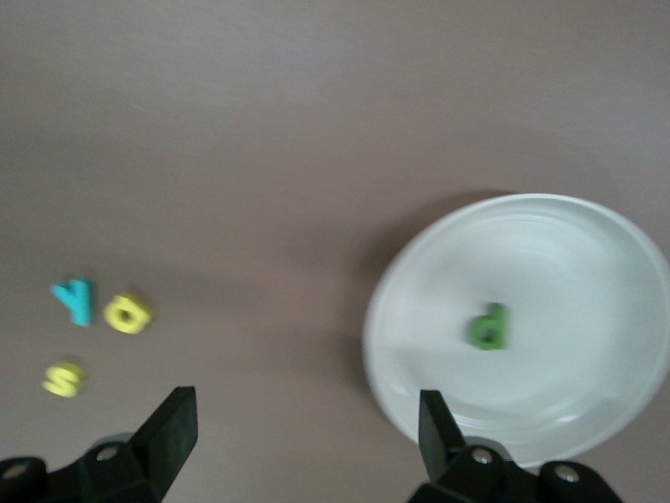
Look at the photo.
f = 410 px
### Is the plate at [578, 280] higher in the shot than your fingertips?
Yes.

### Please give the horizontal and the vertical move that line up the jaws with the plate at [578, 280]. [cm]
Move 17.5 centimetres to the right and 2.9 centimetres up to align with the plate.

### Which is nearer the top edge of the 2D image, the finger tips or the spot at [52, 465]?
The finger tips are closer to the top edge than the spot at [52, 465].

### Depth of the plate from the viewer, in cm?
Maybe 27.2 centimetres.

